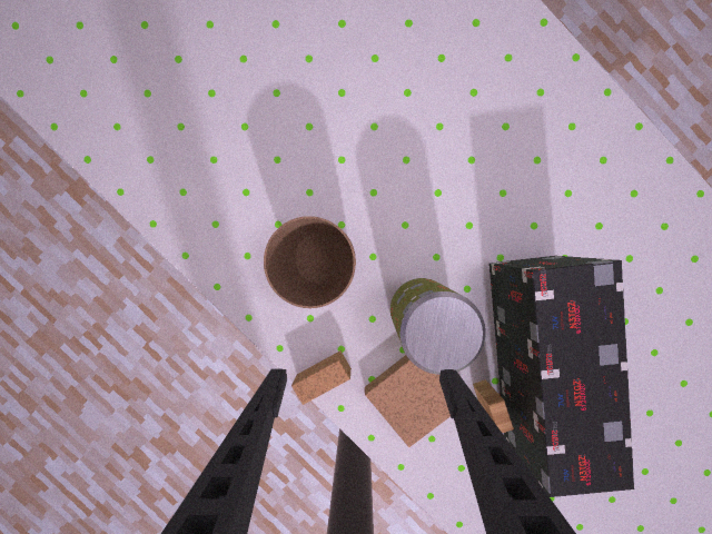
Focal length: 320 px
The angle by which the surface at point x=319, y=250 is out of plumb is 90°.
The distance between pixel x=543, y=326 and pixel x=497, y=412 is 0.12 meters.
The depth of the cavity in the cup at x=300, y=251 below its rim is 0.09 meters.
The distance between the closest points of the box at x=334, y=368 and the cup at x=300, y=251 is 0.07 meters.
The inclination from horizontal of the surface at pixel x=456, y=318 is 0°.
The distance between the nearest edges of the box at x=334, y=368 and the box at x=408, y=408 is 0.03 meters.
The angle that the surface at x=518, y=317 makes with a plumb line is 0°.
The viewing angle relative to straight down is 5°.
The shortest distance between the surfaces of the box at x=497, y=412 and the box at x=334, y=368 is 0.15 meters.
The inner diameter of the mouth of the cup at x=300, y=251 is 0.08 meters.
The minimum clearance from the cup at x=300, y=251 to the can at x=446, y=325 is 0.05 meters.
